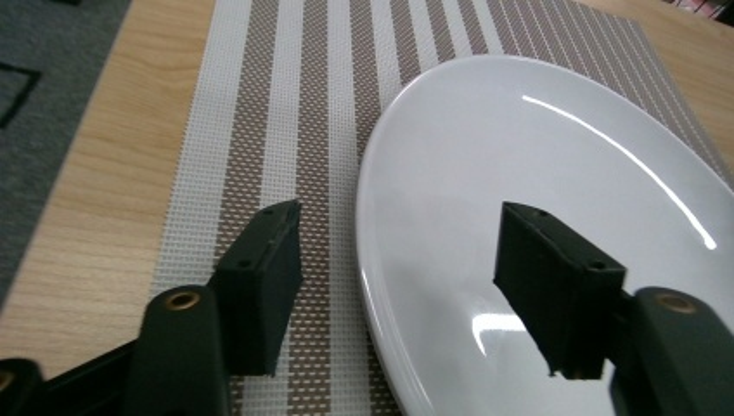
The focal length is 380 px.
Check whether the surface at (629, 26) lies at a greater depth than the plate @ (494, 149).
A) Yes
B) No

A

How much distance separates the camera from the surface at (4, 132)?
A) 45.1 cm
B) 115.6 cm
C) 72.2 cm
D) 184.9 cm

C

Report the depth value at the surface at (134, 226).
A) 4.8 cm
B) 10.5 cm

B

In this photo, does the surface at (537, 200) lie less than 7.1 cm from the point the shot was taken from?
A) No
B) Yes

A

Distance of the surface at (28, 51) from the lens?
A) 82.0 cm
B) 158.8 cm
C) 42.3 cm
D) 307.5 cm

A

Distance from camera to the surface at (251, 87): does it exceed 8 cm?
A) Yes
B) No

A

